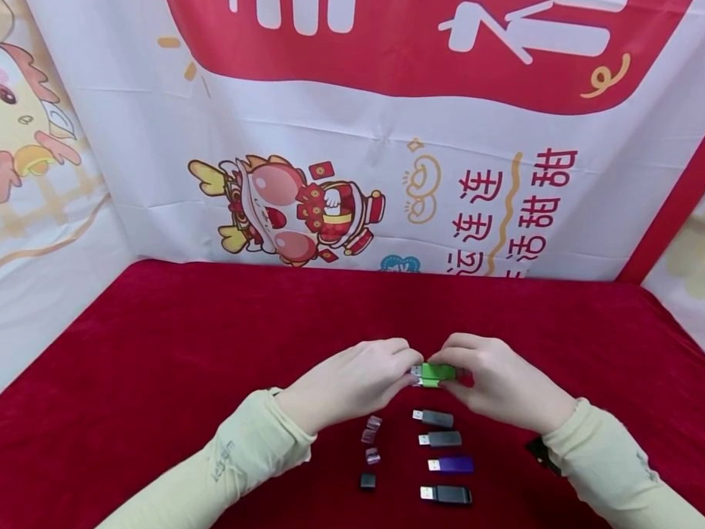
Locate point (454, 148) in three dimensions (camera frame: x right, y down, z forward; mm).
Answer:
(163, -205, 578)

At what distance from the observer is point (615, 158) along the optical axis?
549 millimetres

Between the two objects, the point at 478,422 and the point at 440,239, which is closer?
the point at 478,422

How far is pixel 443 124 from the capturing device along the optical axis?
555 millimetres

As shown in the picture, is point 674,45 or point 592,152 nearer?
point 674,45

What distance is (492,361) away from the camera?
0.331 meters

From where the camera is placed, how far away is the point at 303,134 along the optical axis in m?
0.582

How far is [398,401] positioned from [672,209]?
61.5 centimetres

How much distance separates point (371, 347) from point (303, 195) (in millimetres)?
369

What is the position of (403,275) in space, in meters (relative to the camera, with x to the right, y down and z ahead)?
(0.102, 0.025, 0.728)

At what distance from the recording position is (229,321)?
0.617 meters

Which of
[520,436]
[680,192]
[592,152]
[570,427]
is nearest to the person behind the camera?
[570,427]

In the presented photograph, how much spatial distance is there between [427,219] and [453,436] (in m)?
0.396

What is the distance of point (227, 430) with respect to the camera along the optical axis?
32.8 cm

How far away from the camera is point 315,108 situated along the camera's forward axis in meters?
0.547

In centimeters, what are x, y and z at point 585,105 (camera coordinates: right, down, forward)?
(32.9, -24.8, 50.0)

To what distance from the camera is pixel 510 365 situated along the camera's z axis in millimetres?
331

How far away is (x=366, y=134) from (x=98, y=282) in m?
0.548

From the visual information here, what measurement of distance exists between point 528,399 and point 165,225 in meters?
0.683

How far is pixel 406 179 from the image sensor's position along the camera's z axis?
2.046 feet

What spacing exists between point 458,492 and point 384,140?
52.1 centimetres

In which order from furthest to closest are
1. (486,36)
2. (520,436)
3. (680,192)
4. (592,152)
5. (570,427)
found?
(680,192)
(592,152)
(486,36)
(520,436)
(570,427)

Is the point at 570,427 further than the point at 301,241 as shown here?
No
